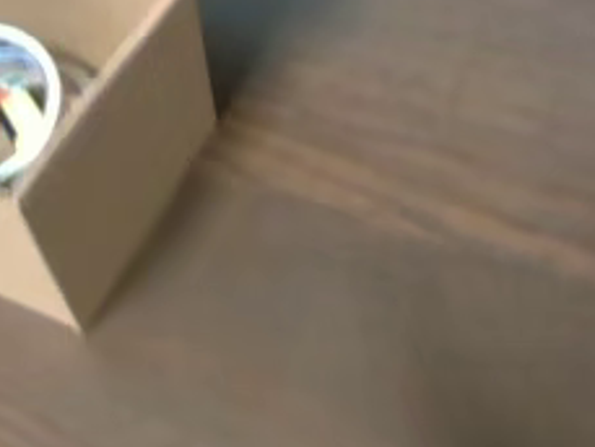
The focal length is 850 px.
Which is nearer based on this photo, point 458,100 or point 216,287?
point 216,287

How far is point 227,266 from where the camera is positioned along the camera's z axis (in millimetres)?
388

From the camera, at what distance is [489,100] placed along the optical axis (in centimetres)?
43.7

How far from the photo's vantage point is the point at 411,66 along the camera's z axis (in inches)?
17.89

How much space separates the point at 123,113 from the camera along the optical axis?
1.118 feet

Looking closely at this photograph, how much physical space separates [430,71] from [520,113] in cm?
5.2

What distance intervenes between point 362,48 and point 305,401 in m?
0.21

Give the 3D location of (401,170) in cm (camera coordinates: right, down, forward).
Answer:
(4.9, -2.6, 41.5)

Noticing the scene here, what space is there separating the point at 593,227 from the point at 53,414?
0.819 ft

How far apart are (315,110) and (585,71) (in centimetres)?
14.1

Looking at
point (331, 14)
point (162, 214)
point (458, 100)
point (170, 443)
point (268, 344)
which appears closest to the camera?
point (170, 443)

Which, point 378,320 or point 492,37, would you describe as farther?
point 492,37

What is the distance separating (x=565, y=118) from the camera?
42.7cm

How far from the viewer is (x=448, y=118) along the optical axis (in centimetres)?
43.2

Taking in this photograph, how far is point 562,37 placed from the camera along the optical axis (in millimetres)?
461

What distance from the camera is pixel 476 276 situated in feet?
1.24

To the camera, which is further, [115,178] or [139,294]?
[139,294]

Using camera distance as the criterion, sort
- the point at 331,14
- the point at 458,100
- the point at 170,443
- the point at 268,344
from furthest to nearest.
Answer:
the point at 331,14 → the point at 458,100 → the point at 268,344 → the point at 170,443

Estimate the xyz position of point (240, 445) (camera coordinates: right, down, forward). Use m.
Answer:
(-0.023, 0.088, 0.339)

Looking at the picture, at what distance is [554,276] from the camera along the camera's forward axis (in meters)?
0.38

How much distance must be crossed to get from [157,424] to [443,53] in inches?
9.78

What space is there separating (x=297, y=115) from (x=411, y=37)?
84 millimetres

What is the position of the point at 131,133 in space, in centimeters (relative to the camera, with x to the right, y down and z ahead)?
(-7.1, -3.8, 35.4)
